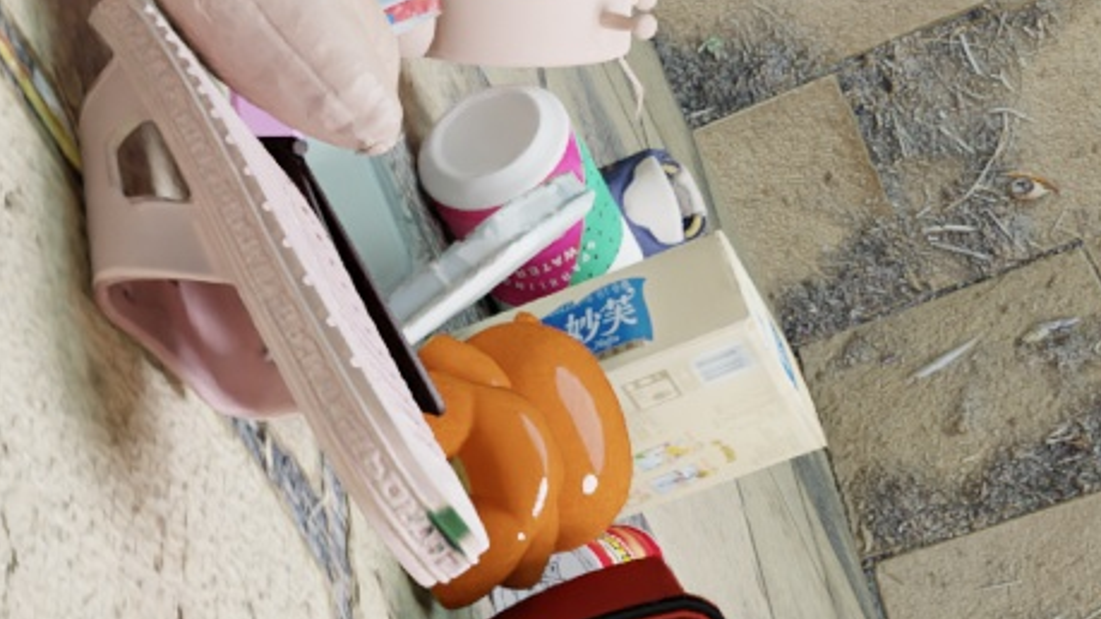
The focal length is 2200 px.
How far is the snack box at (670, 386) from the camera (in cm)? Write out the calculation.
Endpoints: (469, 330), (721, 232)
Real span ≈ 13.8 cm
Apparent span = sqrt((721 - 469)^2 + (330 - 232)^2) = 270 px
Depth = focal length * real span / apparent span = 2200 * 13.8 / 270 = 112.4 cm
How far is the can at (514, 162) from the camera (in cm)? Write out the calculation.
Endpoints: (466, 98), (567, 288)
Real span ≈ 12.2 cm
Apparent span = sqrt((567 - 466)^2 + (288 - 98)^2) = 215 px
Depth = focal length * real span / apparent span = 2200 * 12.2 / 215 = 124.8 cm
